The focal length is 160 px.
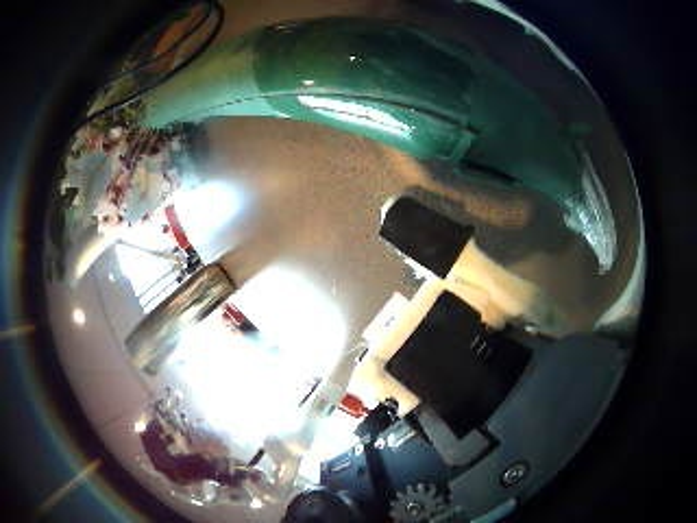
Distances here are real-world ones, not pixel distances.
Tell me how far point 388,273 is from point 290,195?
74mm

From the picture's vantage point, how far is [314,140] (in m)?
0.067

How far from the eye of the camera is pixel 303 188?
0.283 feet

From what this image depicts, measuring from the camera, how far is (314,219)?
0.310 ft

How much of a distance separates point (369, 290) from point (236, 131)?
14.8 cm

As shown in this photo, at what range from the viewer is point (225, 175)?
0.389 feet

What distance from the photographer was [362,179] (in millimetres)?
68

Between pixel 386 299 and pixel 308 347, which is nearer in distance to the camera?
pixel 386 299

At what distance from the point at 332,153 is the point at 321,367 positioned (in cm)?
38.0

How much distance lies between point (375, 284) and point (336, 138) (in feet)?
0.267

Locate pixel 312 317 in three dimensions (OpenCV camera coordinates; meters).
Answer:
(-0.034, 0.067, 0.174)

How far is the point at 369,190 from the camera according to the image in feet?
0.227

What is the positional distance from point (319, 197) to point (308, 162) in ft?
0.063

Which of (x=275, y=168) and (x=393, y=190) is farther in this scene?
(x=275, y=168)

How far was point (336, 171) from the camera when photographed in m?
0.071

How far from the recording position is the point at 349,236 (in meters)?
0.089

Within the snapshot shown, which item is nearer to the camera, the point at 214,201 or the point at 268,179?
the point at 268,179

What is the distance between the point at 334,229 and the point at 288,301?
0.131 meters

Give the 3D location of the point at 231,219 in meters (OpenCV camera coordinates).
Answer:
(-0.119, -0.041, 0.152)

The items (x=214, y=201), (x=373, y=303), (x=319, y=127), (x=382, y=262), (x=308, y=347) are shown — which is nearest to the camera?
(x=319, y=127)

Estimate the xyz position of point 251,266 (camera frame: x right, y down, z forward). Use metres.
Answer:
(-0.116, 0.012, 0.191)

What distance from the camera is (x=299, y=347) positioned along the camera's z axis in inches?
11.74

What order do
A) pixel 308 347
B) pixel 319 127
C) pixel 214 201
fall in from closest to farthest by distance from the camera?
pixel 319 127
pixel 214 201
pixel 308 347
